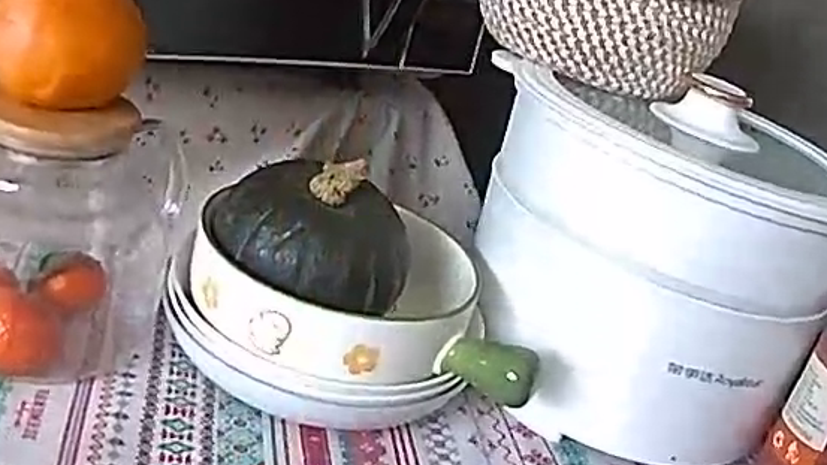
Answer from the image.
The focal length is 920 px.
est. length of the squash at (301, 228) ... 4.0 inches
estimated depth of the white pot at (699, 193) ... 15.7 inches
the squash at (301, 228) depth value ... 17.1 inches
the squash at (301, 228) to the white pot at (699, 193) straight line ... 7.5 inches
